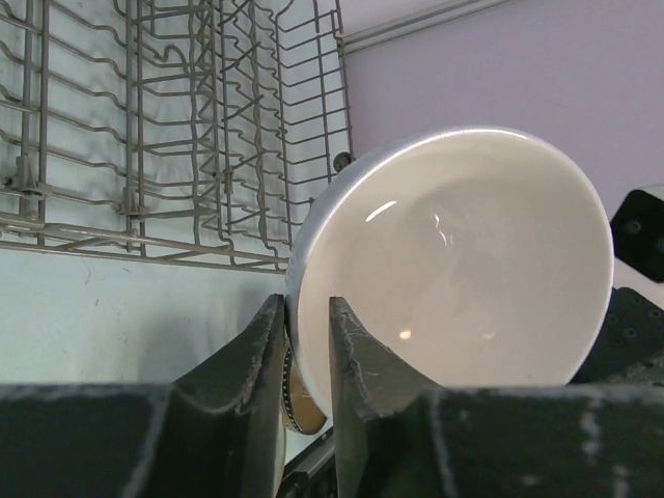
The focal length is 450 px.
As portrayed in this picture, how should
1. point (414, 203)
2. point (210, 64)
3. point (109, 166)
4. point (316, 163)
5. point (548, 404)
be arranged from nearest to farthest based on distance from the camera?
point (548, 404)
point (414, 203)
point (109, 166)
point (210, 64)
point (316, 163)

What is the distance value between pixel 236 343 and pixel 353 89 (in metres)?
0.92

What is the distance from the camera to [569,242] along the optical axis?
0.16m

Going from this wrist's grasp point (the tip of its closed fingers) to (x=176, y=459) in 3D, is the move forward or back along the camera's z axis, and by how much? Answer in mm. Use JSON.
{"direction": "back", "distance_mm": 115}

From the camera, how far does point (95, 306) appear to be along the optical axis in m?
0.32

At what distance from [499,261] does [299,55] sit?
2.123 ft

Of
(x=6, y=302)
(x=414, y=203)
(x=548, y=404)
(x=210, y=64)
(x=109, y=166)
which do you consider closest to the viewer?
(x=548, y=404)

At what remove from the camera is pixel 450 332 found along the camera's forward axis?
0.18m

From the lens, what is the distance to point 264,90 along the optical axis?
0.60m

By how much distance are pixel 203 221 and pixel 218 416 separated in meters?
0.43

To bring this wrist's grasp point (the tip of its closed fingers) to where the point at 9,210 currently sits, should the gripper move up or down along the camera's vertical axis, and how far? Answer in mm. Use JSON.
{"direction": "up", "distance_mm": 43}

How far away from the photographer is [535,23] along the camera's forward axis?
0.81 meters

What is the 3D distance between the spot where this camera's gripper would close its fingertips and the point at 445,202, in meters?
0.06

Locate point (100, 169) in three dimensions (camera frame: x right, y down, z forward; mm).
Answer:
(-182, -62, 340)

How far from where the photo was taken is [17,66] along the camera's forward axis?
0.943 feet

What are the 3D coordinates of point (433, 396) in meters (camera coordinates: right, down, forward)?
(0.008, 0.011, 0.034)

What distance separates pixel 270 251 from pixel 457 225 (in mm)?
420

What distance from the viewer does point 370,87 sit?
36.63 inches

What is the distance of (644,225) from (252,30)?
1.659ft

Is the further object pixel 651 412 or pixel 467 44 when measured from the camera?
pixel 467 44

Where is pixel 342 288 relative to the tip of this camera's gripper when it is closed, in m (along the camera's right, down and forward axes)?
(0.012, -0.004, 0.007)

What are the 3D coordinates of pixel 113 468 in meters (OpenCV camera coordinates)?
(-0.015, 0.015, 0.030)

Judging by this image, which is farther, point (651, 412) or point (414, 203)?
point (414, 203)

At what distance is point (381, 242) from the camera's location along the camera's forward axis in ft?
0.53

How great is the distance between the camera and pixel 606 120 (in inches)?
30.33

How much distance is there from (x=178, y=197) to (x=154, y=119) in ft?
0.24
